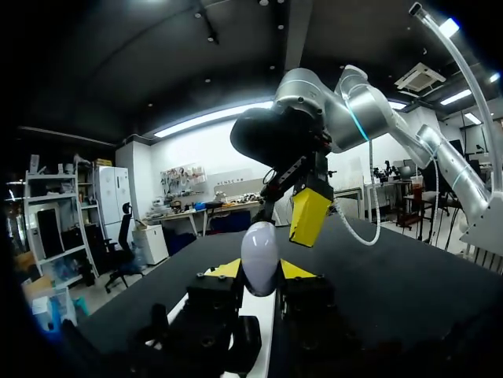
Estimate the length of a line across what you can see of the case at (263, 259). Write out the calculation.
Actual size ≈ 2.6 cm
Opposite edges: (240, 259), (278, 259)
Size in pixels = 278 − 240 = 38 px
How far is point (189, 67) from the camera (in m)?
2.075
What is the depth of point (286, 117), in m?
0.190
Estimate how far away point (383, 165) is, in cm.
282.3
